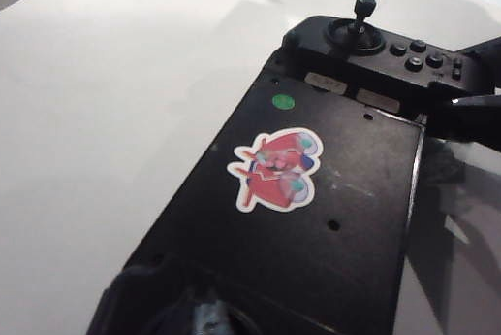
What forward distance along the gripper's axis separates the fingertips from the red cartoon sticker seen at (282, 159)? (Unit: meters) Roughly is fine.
About 0.08 m
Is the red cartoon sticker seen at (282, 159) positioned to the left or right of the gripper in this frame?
Right
